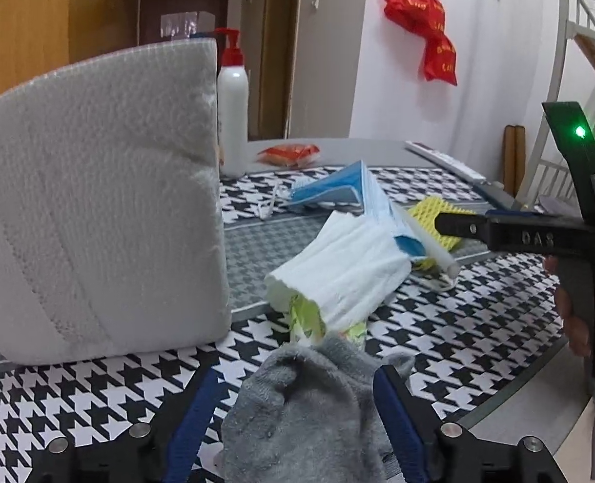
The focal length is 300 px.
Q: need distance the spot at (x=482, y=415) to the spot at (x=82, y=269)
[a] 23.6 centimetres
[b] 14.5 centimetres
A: a
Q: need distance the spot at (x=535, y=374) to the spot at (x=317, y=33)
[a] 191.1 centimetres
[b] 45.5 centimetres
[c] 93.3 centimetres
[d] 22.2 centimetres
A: a
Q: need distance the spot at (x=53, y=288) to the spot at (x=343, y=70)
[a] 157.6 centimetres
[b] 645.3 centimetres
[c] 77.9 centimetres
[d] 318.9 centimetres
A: a
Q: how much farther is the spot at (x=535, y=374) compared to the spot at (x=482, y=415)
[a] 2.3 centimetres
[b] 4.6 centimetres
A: a
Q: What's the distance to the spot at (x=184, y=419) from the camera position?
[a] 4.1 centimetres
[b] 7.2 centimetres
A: b
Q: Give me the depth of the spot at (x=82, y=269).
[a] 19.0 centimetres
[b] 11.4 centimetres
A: b
